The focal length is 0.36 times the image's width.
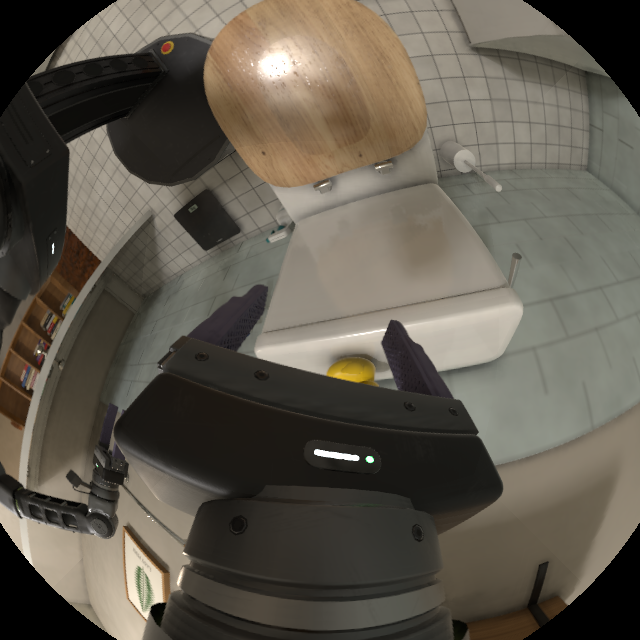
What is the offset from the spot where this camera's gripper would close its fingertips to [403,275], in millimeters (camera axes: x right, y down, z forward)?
(115, -61, 127)

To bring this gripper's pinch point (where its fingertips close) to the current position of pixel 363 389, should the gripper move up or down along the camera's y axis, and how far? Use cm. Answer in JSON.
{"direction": "down", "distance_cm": 2.7}

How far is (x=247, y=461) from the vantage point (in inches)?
1.56

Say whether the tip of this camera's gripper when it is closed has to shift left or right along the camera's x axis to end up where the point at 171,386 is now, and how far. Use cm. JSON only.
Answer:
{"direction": "left", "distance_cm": 4.5}

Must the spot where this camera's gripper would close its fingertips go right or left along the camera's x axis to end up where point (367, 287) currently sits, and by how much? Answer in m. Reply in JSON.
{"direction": "right", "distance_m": 0.064}

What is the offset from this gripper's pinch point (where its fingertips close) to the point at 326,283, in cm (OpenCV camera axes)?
(0.5, -5.7, 18.7)

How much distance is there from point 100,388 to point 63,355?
1.328ft

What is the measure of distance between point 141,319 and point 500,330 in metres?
1.943

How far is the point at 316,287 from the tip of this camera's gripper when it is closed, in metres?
0.199

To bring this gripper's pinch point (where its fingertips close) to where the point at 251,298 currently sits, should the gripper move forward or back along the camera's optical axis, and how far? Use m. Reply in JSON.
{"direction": "back", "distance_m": 0.039}

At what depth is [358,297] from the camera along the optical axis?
32.5cm

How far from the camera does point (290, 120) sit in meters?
0.328

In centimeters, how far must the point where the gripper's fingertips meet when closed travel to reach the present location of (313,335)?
13.3

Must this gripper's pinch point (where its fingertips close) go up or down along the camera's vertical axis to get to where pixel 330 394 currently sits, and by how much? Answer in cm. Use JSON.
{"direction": "down", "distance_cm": 2.6}

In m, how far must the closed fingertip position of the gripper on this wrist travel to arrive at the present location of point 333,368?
0.149

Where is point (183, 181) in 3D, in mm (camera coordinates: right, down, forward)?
(-492, -500, 614)

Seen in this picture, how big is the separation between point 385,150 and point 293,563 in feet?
1.767

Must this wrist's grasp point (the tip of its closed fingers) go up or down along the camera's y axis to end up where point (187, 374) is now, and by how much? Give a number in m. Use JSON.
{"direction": "down", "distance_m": 0.019}

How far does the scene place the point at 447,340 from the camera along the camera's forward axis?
0.277 m

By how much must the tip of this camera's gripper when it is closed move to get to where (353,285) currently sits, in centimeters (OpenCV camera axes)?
(4.5, -4.9, 15.8)
